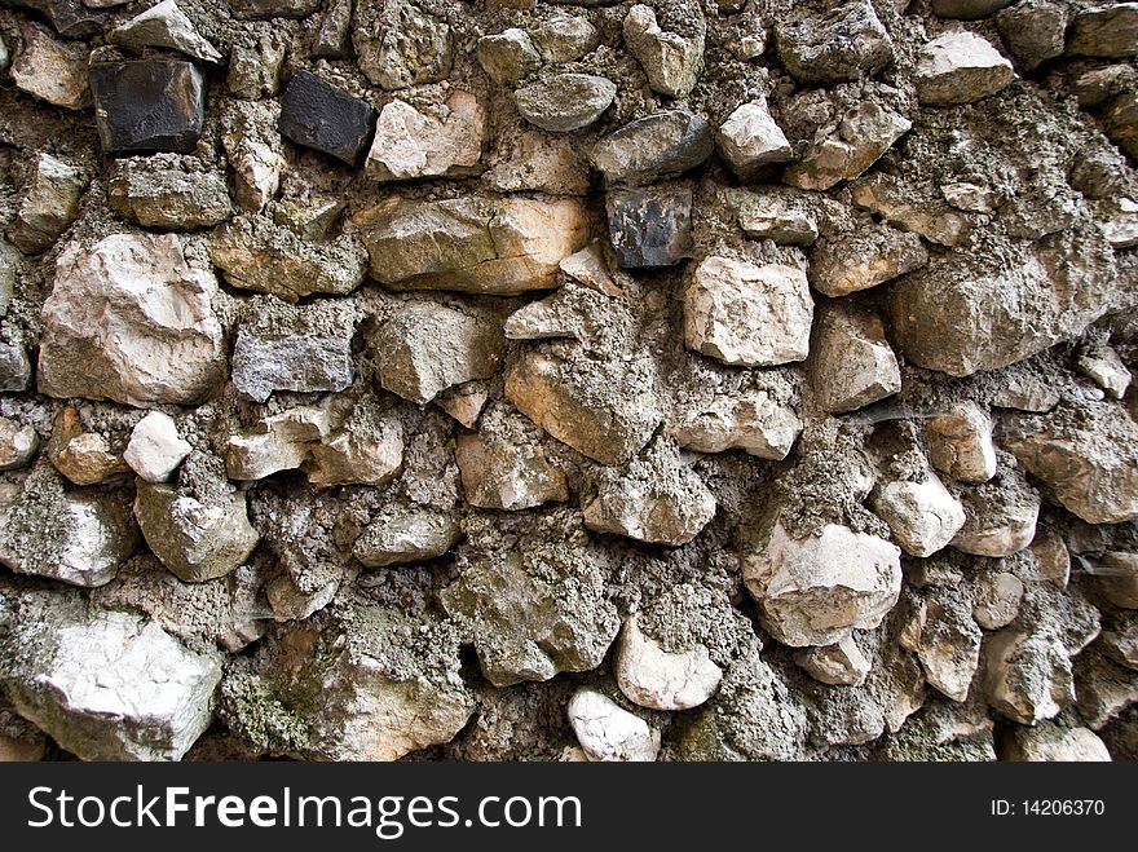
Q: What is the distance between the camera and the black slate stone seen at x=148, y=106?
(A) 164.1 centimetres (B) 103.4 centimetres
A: B
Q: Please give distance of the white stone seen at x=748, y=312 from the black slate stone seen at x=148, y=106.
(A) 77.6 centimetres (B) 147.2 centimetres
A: A
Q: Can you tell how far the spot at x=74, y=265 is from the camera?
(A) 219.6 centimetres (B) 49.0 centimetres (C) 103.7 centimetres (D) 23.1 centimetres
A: C
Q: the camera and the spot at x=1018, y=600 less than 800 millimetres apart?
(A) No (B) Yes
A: A
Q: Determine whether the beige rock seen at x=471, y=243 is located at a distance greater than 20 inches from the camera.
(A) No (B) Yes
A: B
